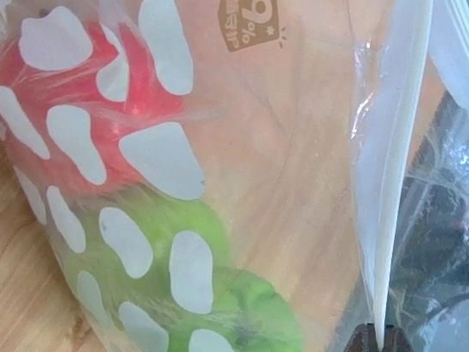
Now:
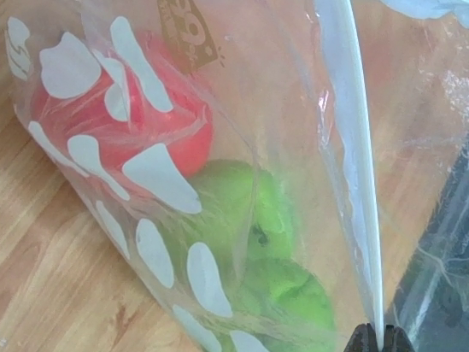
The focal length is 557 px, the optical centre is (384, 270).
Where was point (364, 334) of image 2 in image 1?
on the gripper
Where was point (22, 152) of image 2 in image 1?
out of view
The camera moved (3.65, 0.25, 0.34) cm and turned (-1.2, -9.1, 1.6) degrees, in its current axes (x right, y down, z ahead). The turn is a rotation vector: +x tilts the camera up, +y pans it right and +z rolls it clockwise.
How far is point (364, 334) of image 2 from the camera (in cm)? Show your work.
In image 1: it moves with the camera, so can't triangulate
Estimated depth ≈ 13.1 cm
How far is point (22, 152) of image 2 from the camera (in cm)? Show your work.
In image 1: out of view, so can't triangulate
Estimated depth ≈ 27.9 cm
